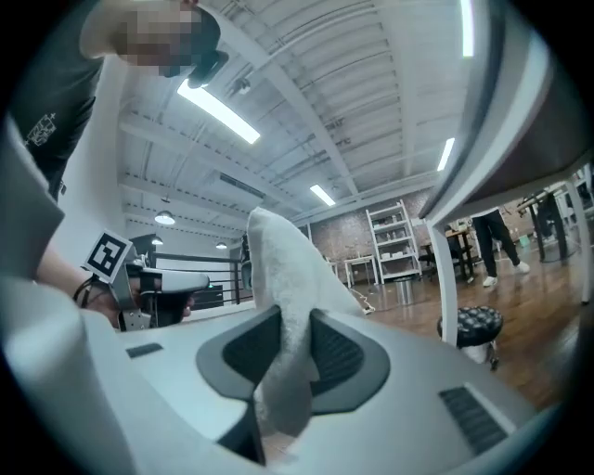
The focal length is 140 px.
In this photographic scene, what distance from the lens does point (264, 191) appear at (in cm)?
351.0

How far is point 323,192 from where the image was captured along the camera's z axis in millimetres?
3319

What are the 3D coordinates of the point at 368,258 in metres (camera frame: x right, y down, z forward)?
(1.914, 0.624, 3.556)

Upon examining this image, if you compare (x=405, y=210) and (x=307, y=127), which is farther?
(x=405, y=210)

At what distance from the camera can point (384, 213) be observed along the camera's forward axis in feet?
11.668

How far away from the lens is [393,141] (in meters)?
2.473

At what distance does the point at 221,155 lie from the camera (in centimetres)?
248.3

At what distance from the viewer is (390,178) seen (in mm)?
3803

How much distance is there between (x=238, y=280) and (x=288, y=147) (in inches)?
116.45

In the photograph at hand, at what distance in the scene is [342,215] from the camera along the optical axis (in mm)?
4717

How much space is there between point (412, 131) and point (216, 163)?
153.48 inches

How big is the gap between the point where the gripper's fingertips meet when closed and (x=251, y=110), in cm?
272.2

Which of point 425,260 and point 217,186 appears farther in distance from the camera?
point 217,186

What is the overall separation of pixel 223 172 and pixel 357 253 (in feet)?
13.926

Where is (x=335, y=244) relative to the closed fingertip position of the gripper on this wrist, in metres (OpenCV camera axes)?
(1.291, 0.252, 4.546)

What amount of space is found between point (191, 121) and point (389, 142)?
3970 mm

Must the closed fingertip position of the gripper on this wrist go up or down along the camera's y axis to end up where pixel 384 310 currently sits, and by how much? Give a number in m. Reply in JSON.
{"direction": "down", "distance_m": 0.848}

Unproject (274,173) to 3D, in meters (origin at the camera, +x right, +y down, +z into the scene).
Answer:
(-0.587, -1.549, 3.331)

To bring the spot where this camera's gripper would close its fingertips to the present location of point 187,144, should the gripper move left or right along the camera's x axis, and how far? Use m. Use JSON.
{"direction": "left", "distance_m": 2.053}

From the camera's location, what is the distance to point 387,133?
2267 millimetres

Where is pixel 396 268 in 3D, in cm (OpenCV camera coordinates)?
(283.4, 94.8, 347.0)

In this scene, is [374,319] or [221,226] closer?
[374,319]

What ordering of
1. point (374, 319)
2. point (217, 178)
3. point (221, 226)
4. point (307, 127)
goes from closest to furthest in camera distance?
1. point (374, 319)
2. point (307, 127)
3. point (217, 178)
4. point (221, 226)

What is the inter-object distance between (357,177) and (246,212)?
402.7 cm

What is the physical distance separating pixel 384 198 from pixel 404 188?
2.315 ft

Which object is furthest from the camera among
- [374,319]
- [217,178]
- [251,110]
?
[217,178]

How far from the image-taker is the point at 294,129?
2.206 meters
